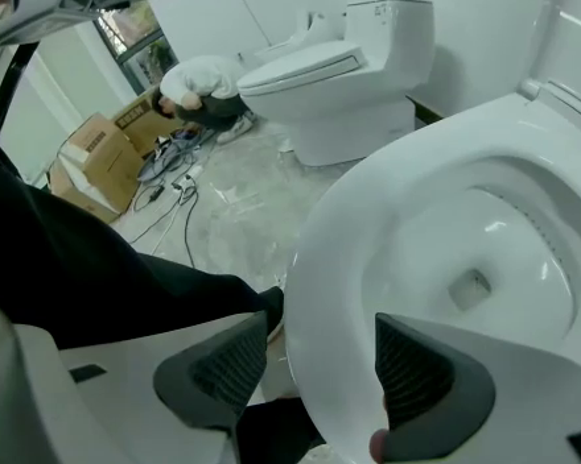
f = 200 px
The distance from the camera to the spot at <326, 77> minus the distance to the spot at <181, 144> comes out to -0.76 meters.
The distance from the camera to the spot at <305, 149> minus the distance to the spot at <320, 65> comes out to 0.33 meters.
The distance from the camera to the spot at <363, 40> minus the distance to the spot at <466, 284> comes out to 0.19 meters.
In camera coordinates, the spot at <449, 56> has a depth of 0.44 meters.
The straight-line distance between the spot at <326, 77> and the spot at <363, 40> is 0.28 meters.
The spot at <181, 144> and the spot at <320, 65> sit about 1.15 meters from each other.
